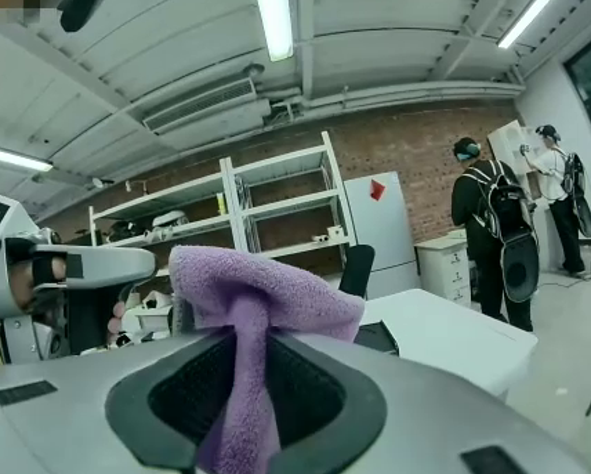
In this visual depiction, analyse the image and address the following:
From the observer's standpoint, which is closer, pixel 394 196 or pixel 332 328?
pixel 332 328

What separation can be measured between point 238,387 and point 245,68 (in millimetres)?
1973

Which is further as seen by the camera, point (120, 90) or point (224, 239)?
point (224, 239)

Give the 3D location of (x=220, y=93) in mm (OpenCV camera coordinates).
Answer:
(-714, -1474, 1741)

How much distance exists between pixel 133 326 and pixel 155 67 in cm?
342.6

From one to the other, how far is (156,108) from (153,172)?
3.599 ft

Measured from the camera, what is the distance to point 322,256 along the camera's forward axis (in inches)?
100.35

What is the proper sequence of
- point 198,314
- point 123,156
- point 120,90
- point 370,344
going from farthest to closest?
point 123,156 > point 120,90 > point 370,344 > point 198,314

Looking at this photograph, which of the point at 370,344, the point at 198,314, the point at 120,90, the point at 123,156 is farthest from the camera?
the point at 123,156

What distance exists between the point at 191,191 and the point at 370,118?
8.184 ft

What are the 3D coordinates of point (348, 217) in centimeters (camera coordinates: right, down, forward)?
(47.2, -16.7, 185.1)

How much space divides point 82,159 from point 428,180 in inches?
198.60

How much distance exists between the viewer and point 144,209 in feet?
7.066

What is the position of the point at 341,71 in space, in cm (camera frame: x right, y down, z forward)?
(66.1, -202.2, 217.1)

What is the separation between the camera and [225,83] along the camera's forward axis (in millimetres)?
1793

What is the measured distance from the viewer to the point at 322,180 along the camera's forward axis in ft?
8.334

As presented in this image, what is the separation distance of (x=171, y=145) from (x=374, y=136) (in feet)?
8.766

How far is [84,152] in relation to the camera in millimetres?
1914

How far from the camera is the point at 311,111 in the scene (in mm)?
2283

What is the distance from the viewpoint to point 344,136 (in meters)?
2.557

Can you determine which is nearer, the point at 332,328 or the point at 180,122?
the point at 332,328

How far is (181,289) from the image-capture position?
106mm

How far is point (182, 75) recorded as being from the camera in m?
1.533
